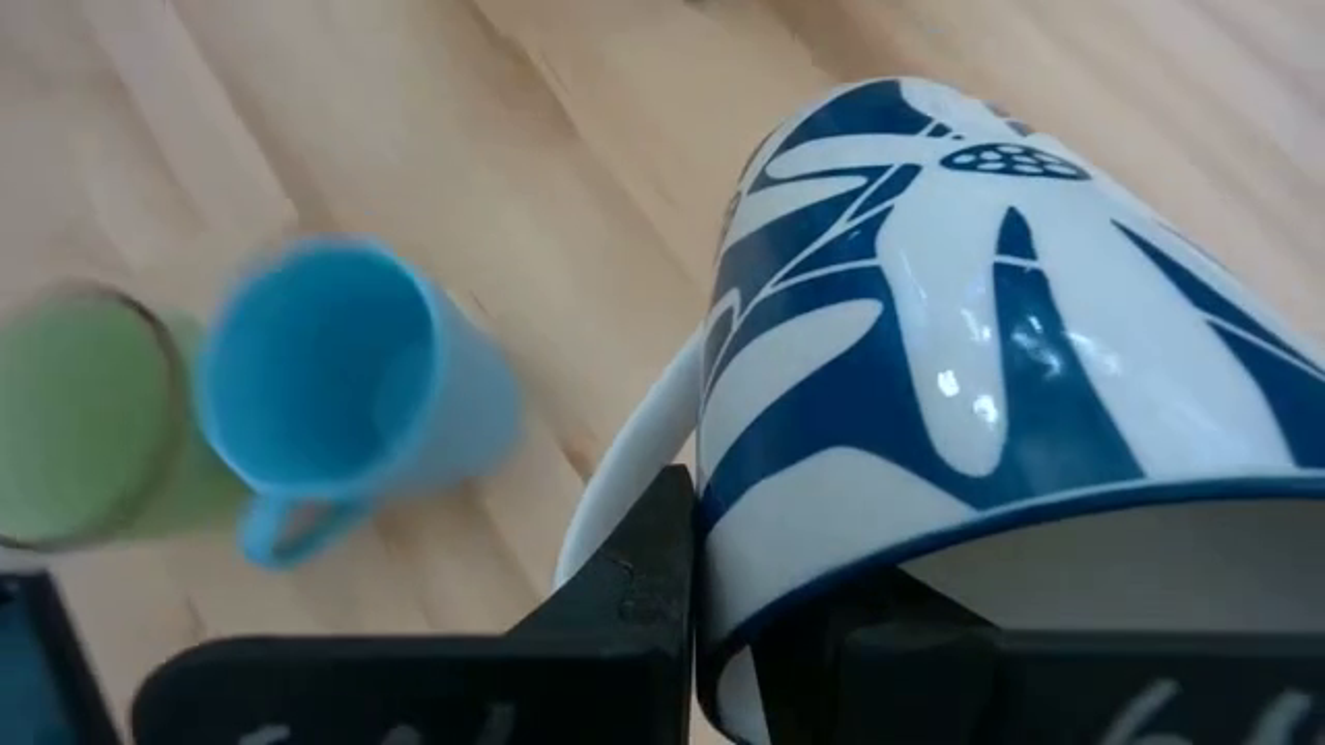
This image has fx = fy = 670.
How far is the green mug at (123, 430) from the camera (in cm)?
22.8
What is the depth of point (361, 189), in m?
0.344
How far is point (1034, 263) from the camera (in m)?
0.073
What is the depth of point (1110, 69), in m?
0.299
